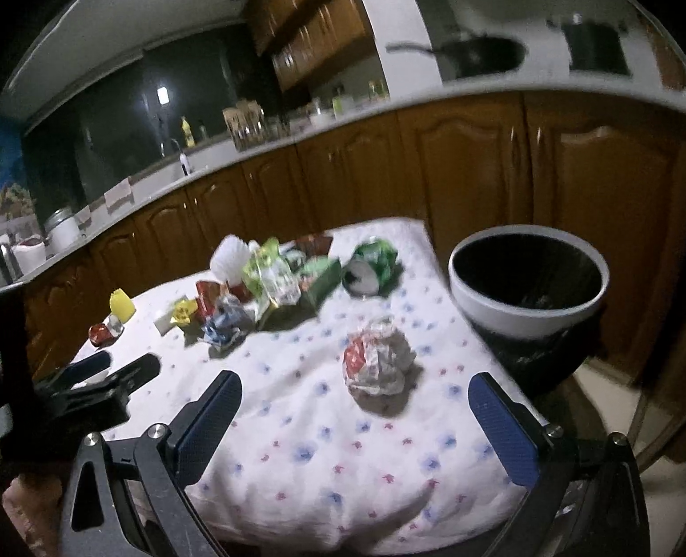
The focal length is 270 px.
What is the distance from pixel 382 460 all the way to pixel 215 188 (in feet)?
5.185

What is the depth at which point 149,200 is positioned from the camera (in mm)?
1198

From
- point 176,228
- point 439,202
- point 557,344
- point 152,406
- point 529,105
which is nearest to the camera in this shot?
point 557,344

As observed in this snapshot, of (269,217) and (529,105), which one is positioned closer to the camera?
(529,105)

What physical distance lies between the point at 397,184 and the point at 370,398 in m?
0.918

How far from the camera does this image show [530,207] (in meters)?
0.567

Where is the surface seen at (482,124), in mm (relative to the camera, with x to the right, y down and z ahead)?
(355, -409, 564)

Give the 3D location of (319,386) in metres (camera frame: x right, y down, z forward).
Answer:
(-0.021, 0.096, 0.231)

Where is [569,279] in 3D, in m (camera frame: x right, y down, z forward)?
(0.315, -0.005, 0.286)

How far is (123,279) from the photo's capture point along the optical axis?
1219 mm

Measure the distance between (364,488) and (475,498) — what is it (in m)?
0.074

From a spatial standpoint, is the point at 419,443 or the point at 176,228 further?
the point at 176,228

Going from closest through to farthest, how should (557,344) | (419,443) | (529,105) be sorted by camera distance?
1. (419,443)
2. (557,344)
3. (529,105)

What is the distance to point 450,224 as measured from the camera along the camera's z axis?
2.799 feet

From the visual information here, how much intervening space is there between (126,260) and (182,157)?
808 mm

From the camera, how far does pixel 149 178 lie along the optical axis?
5.049ft

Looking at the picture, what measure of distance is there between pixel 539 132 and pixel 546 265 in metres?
0.373

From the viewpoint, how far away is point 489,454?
0.133 meters

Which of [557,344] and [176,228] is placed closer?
[557,344]

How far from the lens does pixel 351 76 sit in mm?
1560

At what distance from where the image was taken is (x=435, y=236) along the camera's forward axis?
950mm

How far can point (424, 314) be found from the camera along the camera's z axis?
272 mm

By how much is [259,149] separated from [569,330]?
1.638 m
